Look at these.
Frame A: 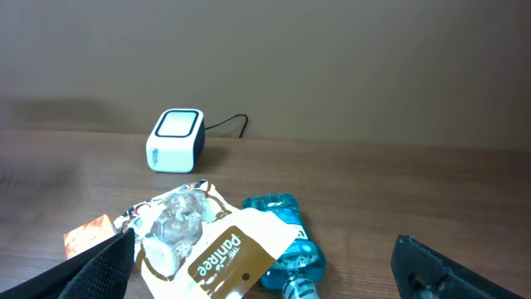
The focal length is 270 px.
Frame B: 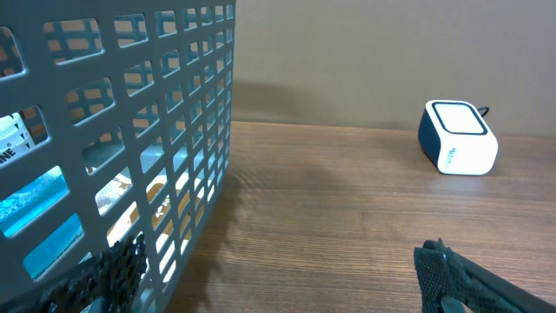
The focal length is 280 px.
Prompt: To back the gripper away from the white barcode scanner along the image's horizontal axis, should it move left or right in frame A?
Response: Right.

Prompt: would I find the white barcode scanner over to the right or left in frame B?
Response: Right.

